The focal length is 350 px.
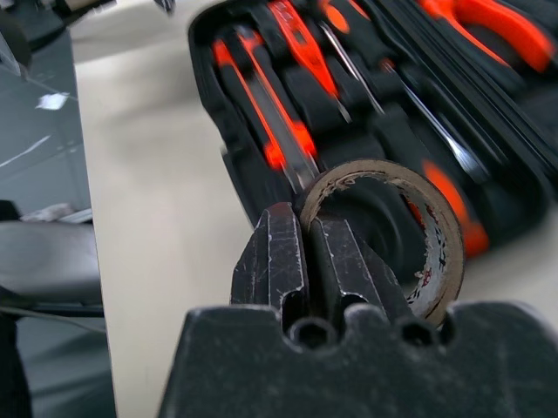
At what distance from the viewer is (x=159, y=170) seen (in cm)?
22.2

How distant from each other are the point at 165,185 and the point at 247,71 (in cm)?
9.8

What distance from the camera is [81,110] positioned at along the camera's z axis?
25.7cm

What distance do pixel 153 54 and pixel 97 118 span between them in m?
0.072

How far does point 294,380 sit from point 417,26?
242mm

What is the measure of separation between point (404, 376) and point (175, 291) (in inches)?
6.08

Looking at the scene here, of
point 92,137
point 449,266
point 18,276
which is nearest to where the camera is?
point 449,266

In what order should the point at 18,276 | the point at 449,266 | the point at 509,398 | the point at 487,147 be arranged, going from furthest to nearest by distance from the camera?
the point at 18,276 → the point at 487,147 → the point at 449,266 → the point at 509,398

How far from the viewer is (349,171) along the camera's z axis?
0.338ft

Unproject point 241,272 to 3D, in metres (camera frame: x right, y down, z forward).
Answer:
(-0.007, 0.013, 0.072)

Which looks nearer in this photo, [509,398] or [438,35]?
[509,398]

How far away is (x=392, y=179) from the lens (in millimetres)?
108

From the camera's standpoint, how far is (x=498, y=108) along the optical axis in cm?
18.5

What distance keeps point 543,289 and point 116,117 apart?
0.919 ft

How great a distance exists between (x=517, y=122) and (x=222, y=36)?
0.204 metres

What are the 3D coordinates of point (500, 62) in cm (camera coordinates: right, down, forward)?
(13.3, -8.6, 20.1)

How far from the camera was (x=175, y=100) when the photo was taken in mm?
249

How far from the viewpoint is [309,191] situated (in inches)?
4.06

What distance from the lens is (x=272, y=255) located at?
0.235ft

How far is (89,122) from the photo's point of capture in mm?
250

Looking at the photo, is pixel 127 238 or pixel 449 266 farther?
pixel 127 238

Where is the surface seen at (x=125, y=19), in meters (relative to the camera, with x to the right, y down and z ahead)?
(-0.134, -0.169, 0.304)

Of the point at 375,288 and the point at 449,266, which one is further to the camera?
the point at 449,266
